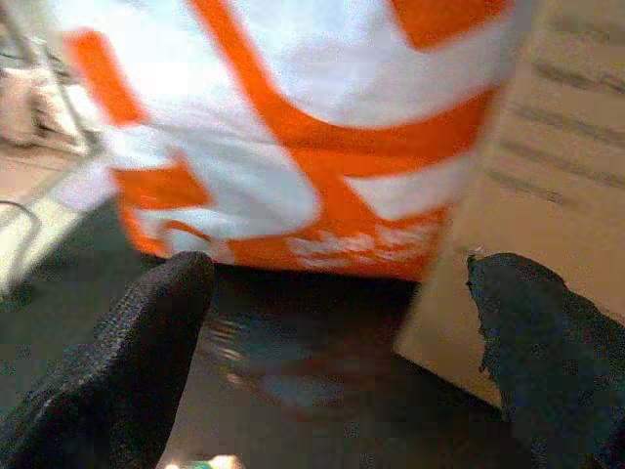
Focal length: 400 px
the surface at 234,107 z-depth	0.22 meters
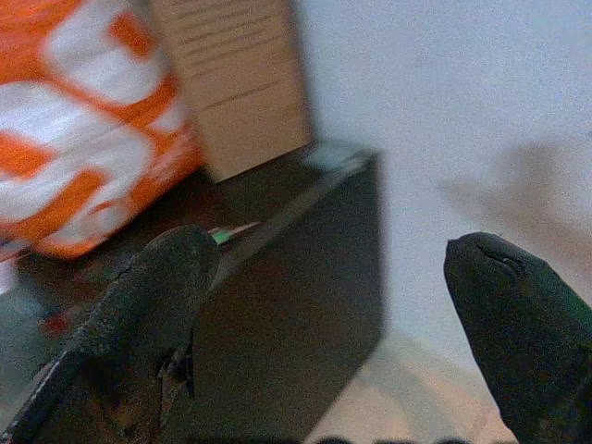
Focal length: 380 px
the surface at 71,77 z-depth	0.42 meters
